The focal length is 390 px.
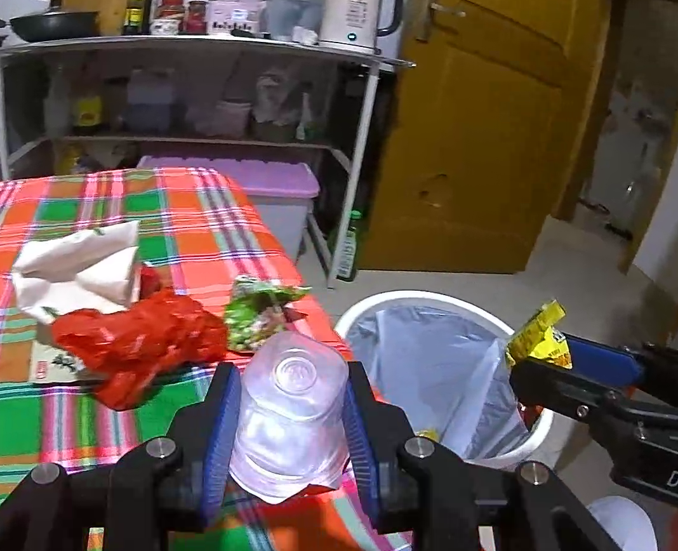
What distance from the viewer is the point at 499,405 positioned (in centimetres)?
43.1

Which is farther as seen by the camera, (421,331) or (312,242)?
(312,242)

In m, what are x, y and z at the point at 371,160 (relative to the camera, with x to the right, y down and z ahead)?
(0.113, -0.377, 1.252)

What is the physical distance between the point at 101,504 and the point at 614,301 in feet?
7.256

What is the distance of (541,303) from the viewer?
4.844 feet

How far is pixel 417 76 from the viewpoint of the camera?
1.040 meters

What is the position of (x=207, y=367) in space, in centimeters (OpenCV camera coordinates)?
(-8.8, 6.3, 25.0)

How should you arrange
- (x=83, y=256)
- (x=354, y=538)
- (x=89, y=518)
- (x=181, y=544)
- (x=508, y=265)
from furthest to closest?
(x=508, y=265) → (x=83, y=256) → (x=354, y=538) → (x=181, y=544) → (x=89, y=518)

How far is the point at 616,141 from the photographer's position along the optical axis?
2434 millimetres

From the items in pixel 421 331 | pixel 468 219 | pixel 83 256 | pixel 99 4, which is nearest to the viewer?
pixel 83 256

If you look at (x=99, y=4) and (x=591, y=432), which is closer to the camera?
(x=591, y=432)

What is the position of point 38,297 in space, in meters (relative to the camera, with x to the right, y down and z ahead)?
(-0.190, 0.015, 0.194)

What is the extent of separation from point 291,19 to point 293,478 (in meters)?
1.179

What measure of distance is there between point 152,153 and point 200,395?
1.143 m

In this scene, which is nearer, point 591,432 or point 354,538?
point 591,432

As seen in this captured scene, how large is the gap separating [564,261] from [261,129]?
5.722 feet

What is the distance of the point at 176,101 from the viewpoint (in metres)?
1.083

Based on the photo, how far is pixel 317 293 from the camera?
1231 millimetres

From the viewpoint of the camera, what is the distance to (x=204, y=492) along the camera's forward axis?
67 millimetres

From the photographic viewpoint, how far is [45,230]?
1.102 ft

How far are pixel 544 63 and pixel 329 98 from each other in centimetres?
80.6

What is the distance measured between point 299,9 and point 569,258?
190.3cm

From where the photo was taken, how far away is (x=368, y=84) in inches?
36.41
